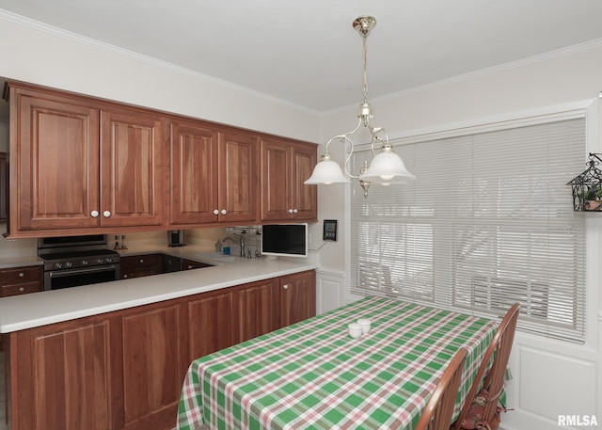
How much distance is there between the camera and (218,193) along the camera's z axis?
2725 millimetres

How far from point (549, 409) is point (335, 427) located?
199cm

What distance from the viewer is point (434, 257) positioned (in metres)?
2.71

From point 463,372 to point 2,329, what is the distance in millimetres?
2289

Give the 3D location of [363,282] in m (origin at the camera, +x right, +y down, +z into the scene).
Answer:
(0.62, 0.67, 3.19)

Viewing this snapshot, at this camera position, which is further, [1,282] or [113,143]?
[1,282]

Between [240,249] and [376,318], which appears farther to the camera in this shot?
[240,249]

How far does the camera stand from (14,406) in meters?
1.68

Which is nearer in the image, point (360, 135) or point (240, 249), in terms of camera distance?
point (360, 135)

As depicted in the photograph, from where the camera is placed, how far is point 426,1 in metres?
1.58

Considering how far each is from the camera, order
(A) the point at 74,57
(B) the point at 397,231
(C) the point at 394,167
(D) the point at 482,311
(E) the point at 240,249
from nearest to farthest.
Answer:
(C) the point at 394,167, (A) the point at 74,57, (D) the point at 482,311, (B) the point at 397,231, (E) the point at 240,249

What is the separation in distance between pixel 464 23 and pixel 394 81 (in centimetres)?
86

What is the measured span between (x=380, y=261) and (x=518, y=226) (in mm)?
1159

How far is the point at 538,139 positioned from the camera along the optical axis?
2.20 metres

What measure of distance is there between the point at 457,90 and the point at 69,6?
2.58 meters

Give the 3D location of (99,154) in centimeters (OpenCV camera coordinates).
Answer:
(-130, -39, 208)

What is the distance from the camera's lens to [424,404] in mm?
1206

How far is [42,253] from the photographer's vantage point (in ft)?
12.5

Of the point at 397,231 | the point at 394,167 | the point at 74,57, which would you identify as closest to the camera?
the point at 394,167

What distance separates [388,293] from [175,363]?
6.14 ft

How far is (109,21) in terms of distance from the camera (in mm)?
1770

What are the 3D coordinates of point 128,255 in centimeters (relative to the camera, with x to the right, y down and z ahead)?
(-230, 54, 430)

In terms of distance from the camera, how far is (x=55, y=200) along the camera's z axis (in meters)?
1.93
